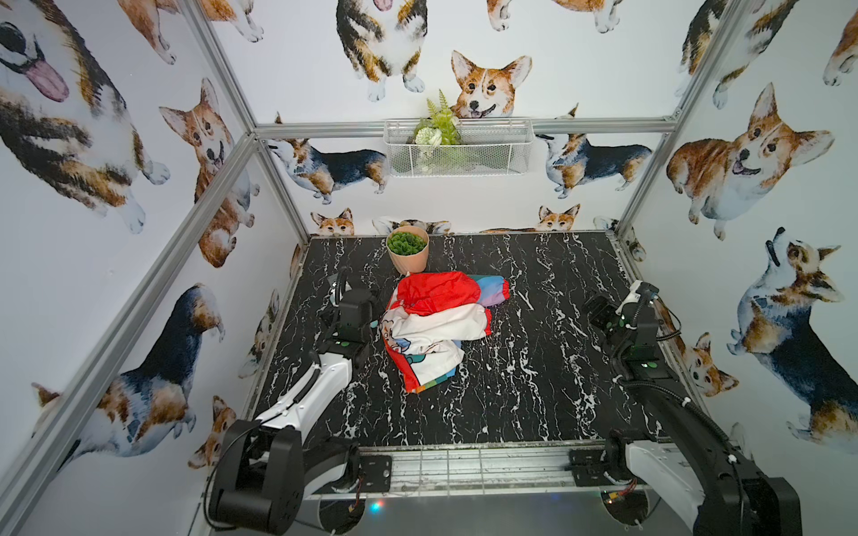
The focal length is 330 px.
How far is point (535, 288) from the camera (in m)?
1.089
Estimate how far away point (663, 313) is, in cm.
106.5
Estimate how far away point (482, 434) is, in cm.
80.9
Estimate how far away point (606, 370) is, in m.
0.913
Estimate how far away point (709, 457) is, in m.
0.453
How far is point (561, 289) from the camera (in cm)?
109.2
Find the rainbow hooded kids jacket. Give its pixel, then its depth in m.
(430, 315), 0.923 m
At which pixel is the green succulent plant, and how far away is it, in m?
(402, 244), 1.042 m
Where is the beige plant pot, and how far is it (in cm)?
(406, 265), 105.4 cm
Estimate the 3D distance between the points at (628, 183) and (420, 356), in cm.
88.6
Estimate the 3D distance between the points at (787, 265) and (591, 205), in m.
0.588
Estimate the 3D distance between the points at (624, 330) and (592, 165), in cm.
63.2
